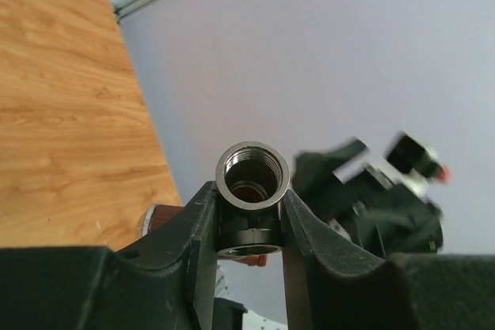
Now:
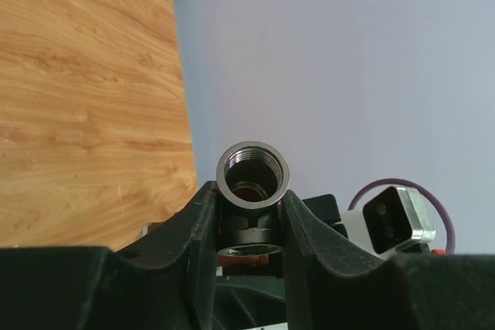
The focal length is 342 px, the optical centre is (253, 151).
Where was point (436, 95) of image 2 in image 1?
[390, 70]
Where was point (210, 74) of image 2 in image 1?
[172, 94]
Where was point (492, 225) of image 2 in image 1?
[469, 181]
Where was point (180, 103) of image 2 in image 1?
[147, 128]
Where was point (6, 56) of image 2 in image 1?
out of view
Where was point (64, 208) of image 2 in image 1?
hidden
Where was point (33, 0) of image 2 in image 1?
out of view
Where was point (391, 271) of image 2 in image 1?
on the gripper
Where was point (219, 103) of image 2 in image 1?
[187, 119]
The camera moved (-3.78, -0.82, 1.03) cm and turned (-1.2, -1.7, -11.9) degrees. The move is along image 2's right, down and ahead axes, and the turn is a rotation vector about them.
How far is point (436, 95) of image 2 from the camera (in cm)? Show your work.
Same point in image 1: (390, 70)
Lens distortion: small
Corrected for the turn = (390, 70) rotated by (1.2, 1.7, 11.9) degrees = (417, 93)
Disparity in x = 417 - 436 = -19 px
Pixels from centre = 417 - 253 = 164 px
Depth = (focal length · move right - pixels from centre · move ahead) / disparity = (342 · (-3.78) - 164 · 1.03) / (-19) = (-1292.76 - 168.92) / (-19) = -1461.68 / (-19) = 76.9 cm
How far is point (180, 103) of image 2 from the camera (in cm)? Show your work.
Same point in image 1: (147, 128)
Lens distortion: small
Corrected for the turn = (147, 128) rotated by (1.2, 1.7, 11.9) degrees = (165, 101)
Disparity in x = 165 - 180 = -15 px
Pixels from centre = 165 - 253 = -88 px
Depth = (focal length · move right - pixels from centre · move ahead) / disparity = (342 · (-3.78) - (-88) · 1.03) / (-15) = (-1292.76 - (-90.64)) / (-15) = -1202.12 / (-15) = 80.1 cm
